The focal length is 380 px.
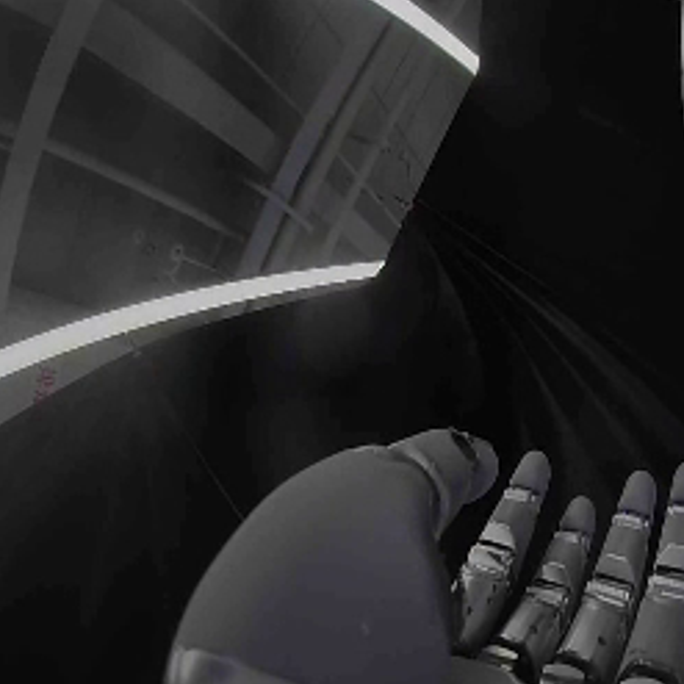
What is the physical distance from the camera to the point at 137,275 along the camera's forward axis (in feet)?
7.825

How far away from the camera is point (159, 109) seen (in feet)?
6.438

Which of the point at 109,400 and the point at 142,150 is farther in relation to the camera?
the point at 142,150

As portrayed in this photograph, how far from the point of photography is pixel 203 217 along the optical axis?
2.460m

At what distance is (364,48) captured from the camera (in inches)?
100.99

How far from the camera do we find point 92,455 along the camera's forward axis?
70.4 cm

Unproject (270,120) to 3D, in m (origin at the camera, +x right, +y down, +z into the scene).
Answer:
(-0.500, -1.191, 2.439)

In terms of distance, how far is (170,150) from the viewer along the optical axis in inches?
83.63

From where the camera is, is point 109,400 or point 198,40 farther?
point 198,40

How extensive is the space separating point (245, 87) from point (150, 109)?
1.936ft

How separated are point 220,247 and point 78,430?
200.7 centimetres

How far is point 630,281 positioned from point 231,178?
2.295 meters

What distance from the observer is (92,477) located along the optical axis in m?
0.670

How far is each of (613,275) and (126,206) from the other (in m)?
2.568

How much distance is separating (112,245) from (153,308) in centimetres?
101.1

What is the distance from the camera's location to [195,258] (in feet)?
8.332

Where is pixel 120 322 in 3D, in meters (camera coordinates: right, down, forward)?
(-0.929, -0.097, 1.481)

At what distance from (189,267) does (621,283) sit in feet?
8.078

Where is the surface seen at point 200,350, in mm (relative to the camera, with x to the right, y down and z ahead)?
(-392, 9, 1032)

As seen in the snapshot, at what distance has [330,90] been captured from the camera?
259.1cm
